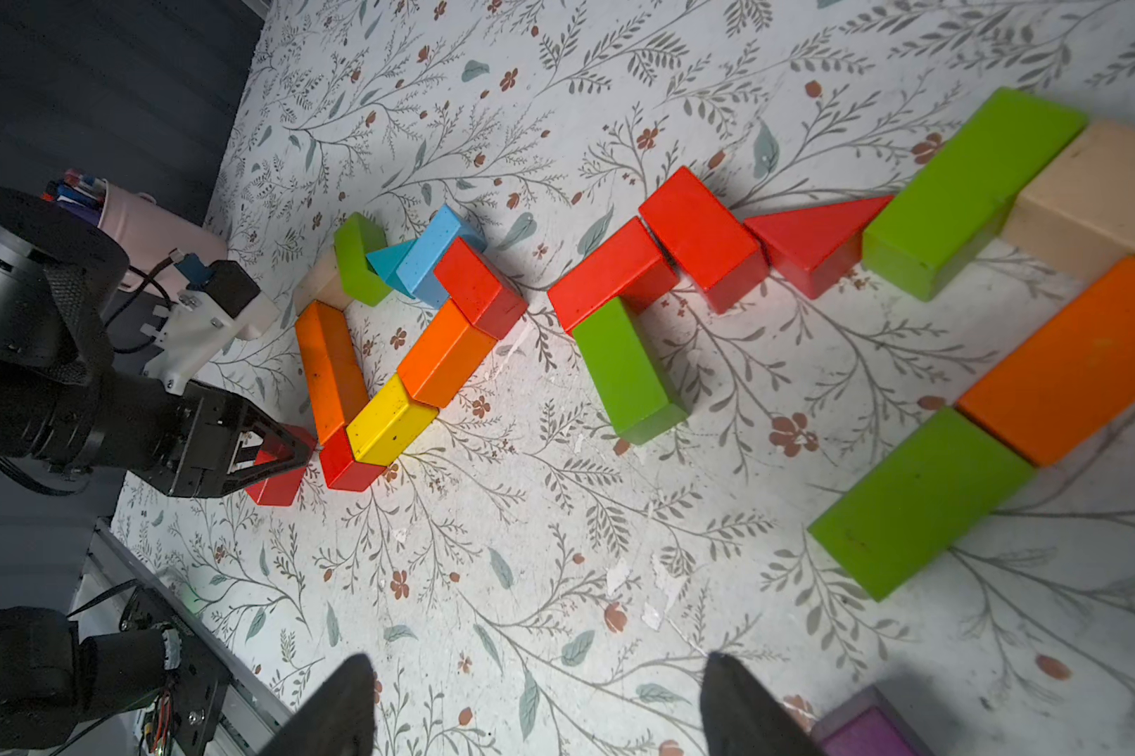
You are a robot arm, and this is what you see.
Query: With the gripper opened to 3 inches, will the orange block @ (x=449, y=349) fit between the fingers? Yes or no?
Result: yes
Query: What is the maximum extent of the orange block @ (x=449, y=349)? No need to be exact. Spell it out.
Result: two inches
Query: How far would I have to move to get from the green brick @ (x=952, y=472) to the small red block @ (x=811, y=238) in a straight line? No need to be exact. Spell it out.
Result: four inches
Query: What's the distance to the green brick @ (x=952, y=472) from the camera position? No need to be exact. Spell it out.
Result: six inches
